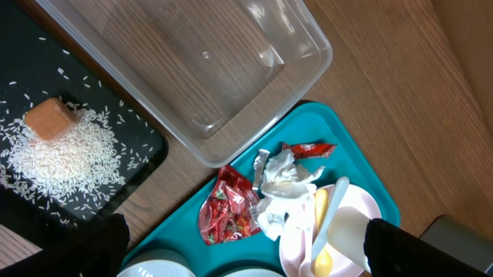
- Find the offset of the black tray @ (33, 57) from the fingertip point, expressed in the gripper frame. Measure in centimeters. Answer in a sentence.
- The end effector reaches the black tray @ (33, 57) with its fingertips after moving 24.0 cm left, 3.3 cm up and 21.9 cm forward.
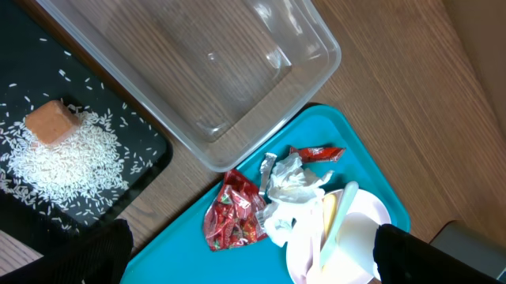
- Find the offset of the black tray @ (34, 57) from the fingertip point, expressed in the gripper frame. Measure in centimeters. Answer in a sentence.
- The end effector reaches the black tray with its fingertips after moving 24.0 cm left, 3.4 cm up and 21.9 cm forward.
